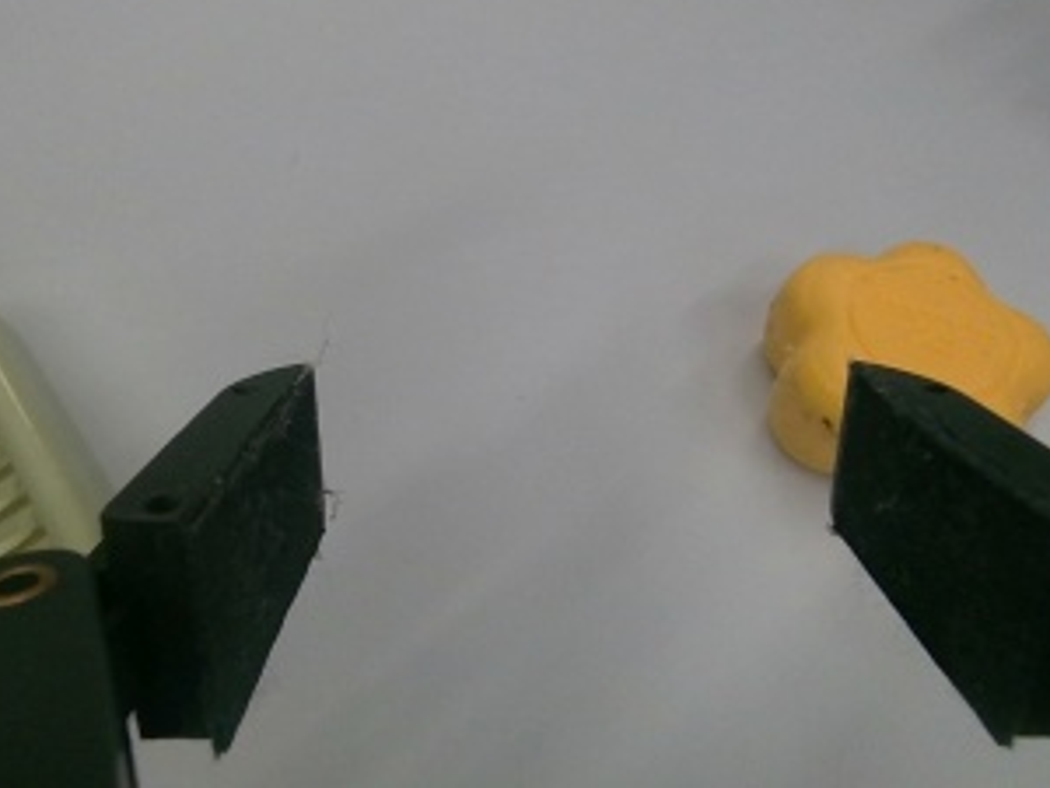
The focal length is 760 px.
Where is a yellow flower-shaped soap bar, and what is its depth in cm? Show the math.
Pixel: (901, 309)
Edges: (779, 374), (1020, 314)
Apparent size = sqrt((1020 - 779)^2 + (374 - 314)^2) = 248 px
True size: about 5.8 cm
Distance = focal length * true size / apparent size = 760 * 5.8 / 248 = 17.8 cm
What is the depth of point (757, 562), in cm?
17.6
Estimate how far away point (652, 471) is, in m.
0.187
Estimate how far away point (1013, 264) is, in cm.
22.8
